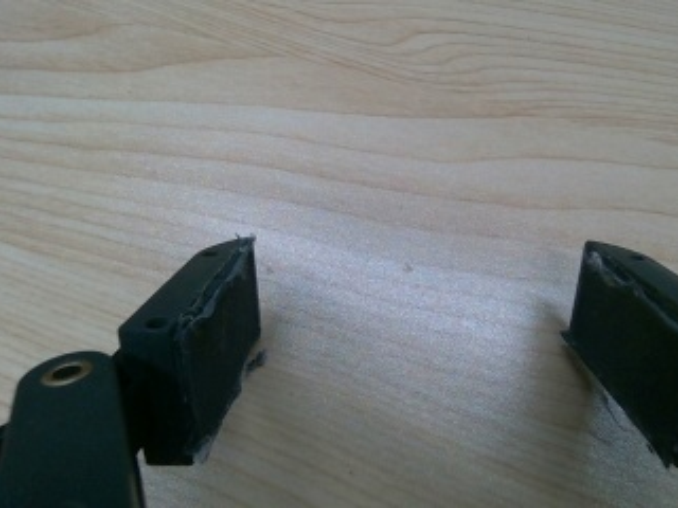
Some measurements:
Tell me which of the spot at pixel (479, 394) and the spot at pixel (287, 134) is more distant from the lens. Answer: the spot at pixel (287, 134)
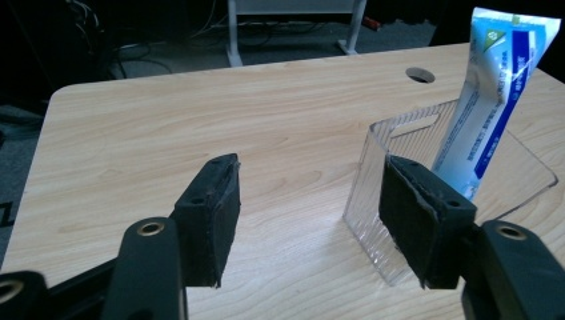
Tell me which of the spot at pixel (545, 102) and the spot at pixel (201, 16) is more distant from the lens. Answer: the spot at pixel (201, 16)
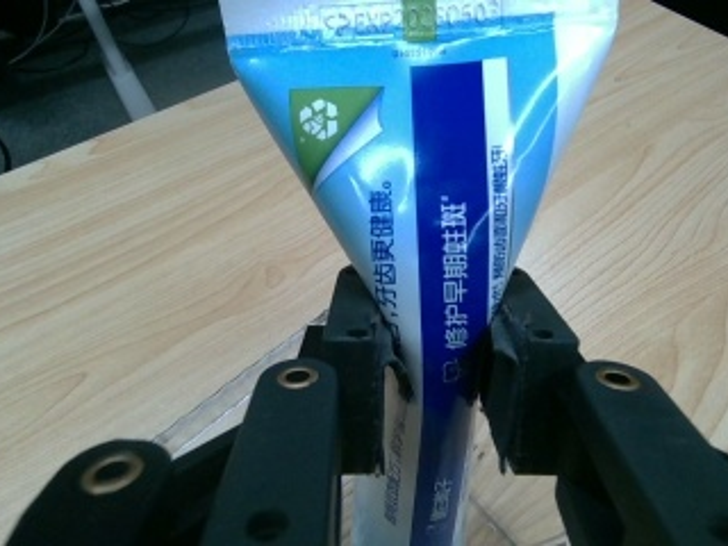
Tell me which of the spot at pixel (701, 192) and the spot at pixel (710, 437) is more distant from the lens. Answer: the spot at pixel (701, 192)
